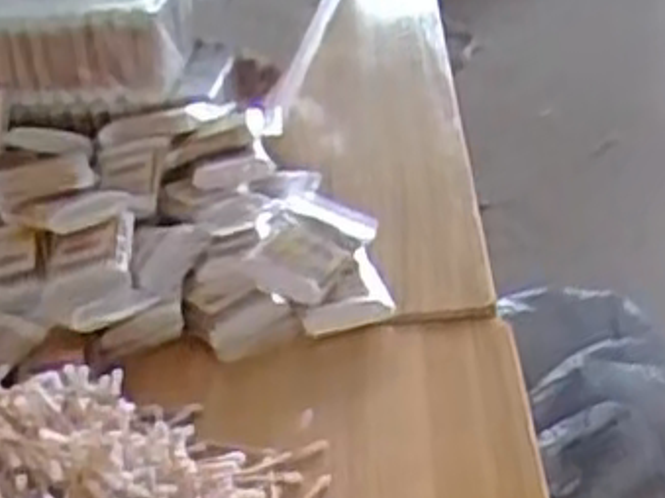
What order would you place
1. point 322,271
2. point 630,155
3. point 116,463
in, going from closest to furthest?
point 116,463, point 322,271, point 630,155

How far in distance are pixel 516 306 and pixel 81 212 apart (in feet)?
2.077

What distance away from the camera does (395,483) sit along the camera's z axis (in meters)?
0.685

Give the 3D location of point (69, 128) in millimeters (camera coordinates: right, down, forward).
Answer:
(-196, -90, 906)

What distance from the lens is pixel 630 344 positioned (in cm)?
130.5

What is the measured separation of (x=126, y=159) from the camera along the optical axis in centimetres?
89.2

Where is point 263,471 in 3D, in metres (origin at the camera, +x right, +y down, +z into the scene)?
(-0.038, 0.124, 0.684)

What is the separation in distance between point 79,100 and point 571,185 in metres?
0.885

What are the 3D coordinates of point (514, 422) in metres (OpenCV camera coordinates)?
(0.106, 0.101, 0.712)

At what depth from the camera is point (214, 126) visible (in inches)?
35.68

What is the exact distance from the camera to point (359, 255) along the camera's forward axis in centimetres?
83.0

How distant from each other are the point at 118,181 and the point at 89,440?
0.972ft

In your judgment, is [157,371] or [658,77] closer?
[157,371]

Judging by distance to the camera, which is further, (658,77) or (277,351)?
(658,77)

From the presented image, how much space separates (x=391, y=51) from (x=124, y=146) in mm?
357

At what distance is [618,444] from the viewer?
1169 mm

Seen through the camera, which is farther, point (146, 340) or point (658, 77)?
point (658, 77)

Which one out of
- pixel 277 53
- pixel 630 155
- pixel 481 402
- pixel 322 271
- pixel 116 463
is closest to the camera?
pixel 116 463

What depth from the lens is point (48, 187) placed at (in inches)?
33.50

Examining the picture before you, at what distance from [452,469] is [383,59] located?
0.547 metres

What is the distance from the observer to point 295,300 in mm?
817

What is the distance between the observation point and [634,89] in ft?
5.993

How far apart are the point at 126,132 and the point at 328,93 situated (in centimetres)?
23.5
